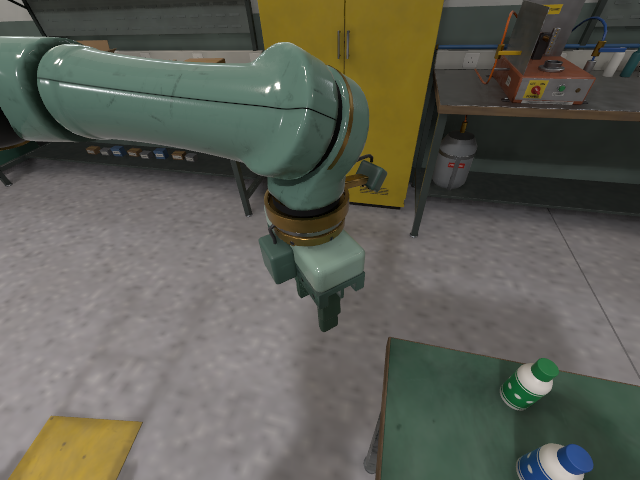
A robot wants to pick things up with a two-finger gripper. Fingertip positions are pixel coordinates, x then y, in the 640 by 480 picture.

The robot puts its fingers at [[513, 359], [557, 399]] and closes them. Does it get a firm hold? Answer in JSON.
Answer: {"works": true}

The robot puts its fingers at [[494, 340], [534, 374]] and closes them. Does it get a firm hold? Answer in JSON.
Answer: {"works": false, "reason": "finger_hits_object"}

